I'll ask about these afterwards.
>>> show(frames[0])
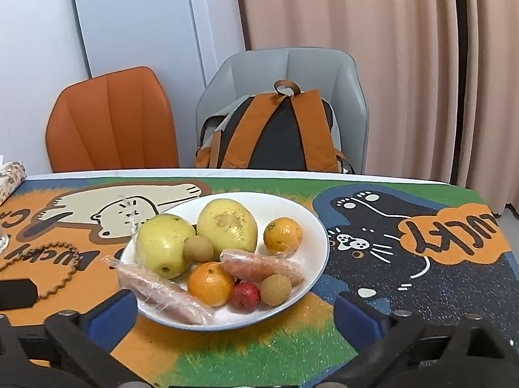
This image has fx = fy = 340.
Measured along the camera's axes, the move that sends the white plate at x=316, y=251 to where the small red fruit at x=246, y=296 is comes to 0.07 m left, 0.04 m down and 0.03 m back.
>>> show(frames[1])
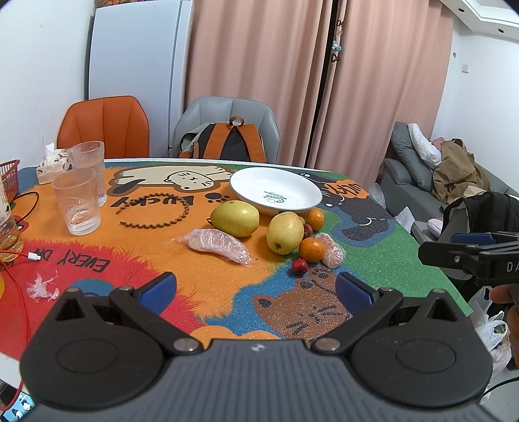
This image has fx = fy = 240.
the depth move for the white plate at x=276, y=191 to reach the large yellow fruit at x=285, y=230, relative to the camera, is closer
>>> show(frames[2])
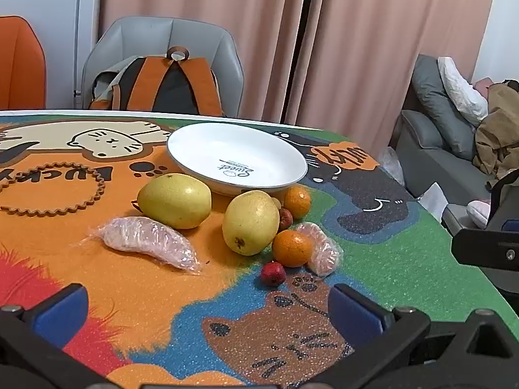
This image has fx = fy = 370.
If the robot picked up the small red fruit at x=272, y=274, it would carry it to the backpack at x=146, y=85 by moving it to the left in the frame.
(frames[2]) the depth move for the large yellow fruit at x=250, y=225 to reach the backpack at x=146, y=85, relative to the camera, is farther
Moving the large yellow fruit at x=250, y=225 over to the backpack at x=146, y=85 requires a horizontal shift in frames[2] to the left.
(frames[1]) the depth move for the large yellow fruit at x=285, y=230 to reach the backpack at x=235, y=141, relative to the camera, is farther
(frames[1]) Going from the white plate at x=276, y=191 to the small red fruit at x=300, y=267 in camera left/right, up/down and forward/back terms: 0.02 m right, 0.14 m down and 0.23 m back.
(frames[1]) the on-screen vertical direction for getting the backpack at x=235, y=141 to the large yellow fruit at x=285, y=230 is down
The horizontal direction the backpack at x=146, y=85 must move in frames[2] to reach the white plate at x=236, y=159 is right.
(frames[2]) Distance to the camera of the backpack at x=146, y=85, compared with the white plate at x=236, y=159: farther.
